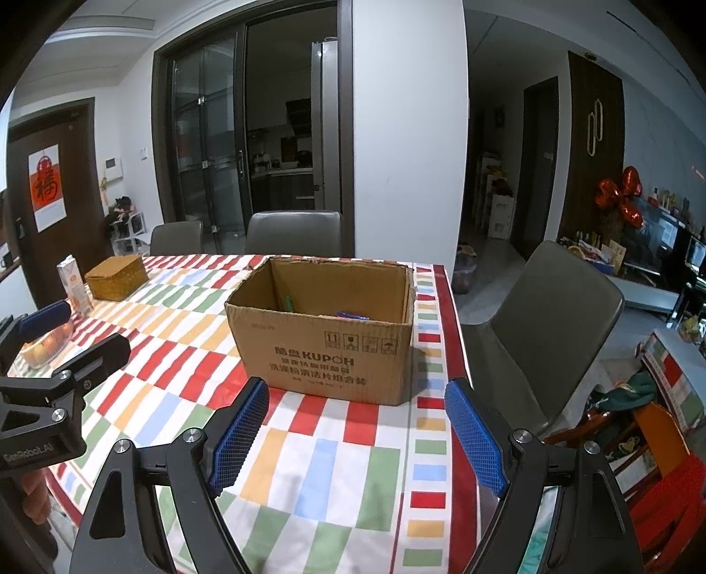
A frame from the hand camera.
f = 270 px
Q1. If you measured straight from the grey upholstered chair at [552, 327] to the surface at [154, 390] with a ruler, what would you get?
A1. 902mm

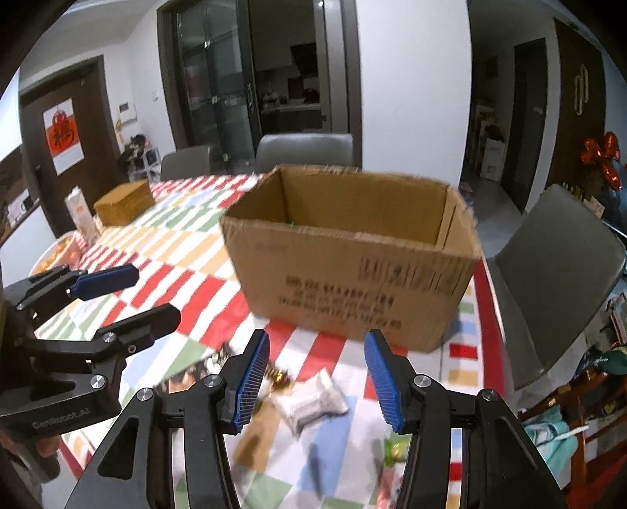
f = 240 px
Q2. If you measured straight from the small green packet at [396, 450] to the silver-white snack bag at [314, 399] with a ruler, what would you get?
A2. 96mm

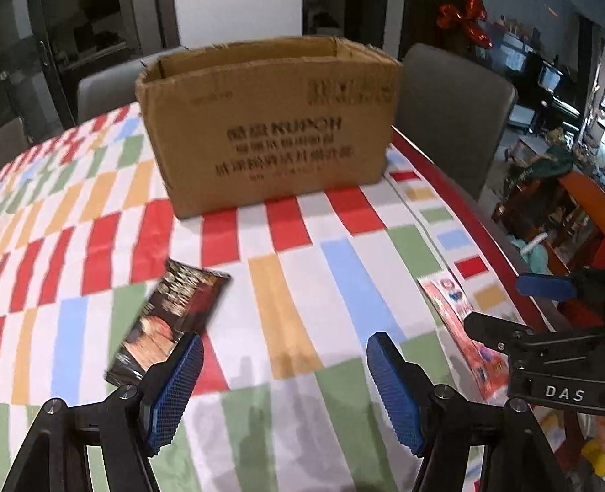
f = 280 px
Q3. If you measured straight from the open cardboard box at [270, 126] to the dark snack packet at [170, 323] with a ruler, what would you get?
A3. 180mm

